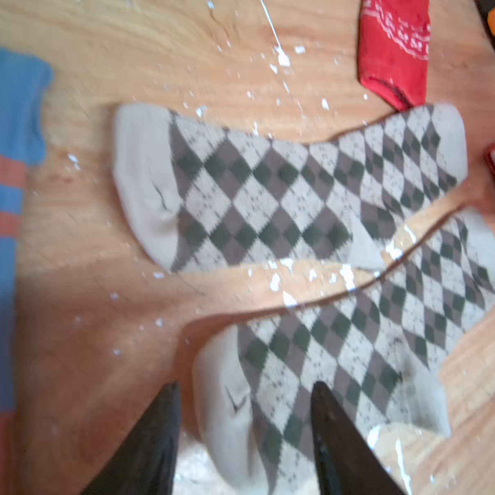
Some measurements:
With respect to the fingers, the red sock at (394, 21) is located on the right.
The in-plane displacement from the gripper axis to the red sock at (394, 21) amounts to 5.6in right and 5.6in up.
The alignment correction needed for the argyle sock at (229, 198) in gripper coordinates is 0.3in left and 1.5in up.
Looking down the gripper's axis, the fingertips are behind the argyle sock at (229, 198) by 3.4in.
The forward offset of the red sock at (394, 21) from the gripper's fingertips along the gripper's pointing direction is 10.0in.
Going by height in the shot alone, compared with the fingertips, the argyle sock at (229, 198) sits higher.
